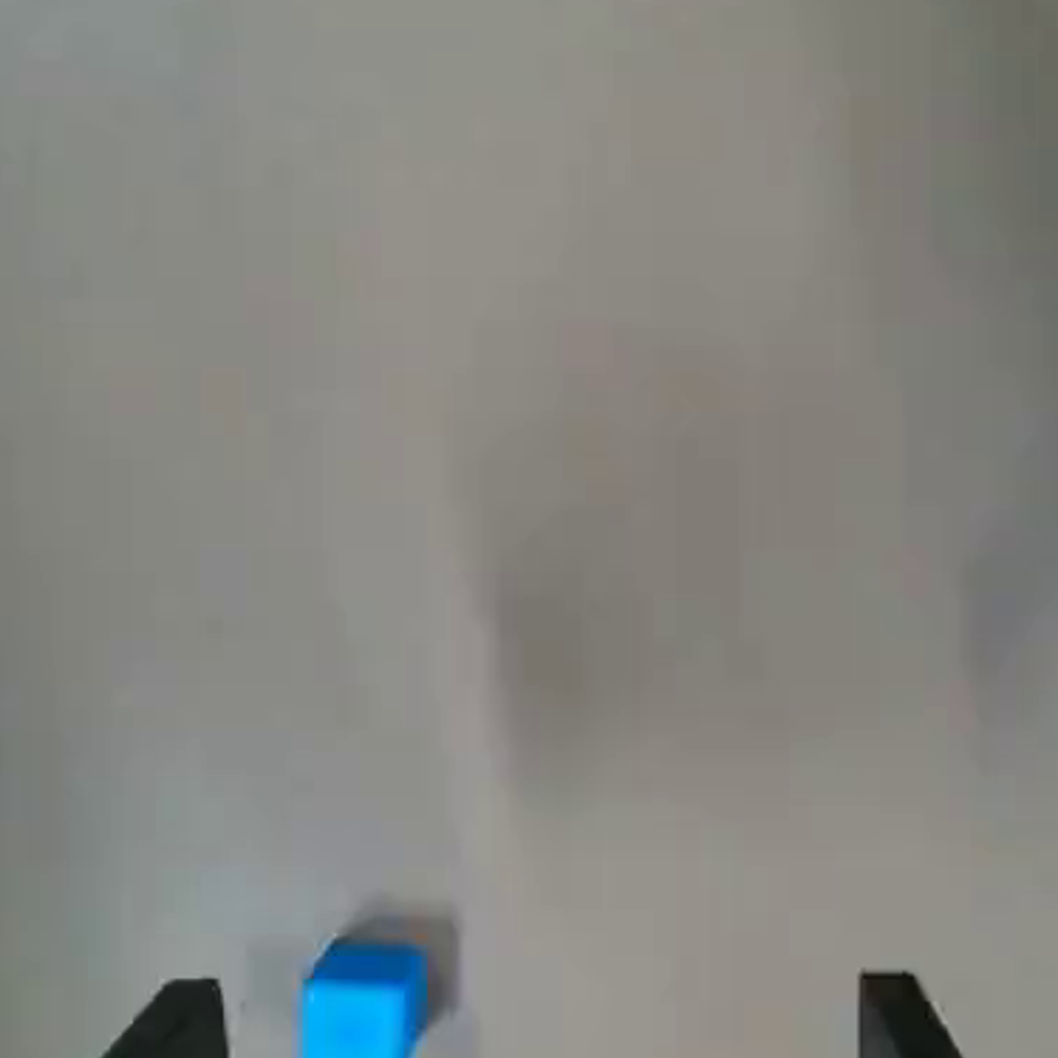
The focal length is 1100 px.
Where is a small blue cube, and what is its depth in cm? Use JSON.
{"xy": [366, 988], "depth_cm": 20.7}
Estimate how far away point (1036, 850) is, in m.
0.23
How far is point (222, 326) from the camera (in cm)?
21.4
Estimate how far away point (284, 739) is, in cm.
22.0
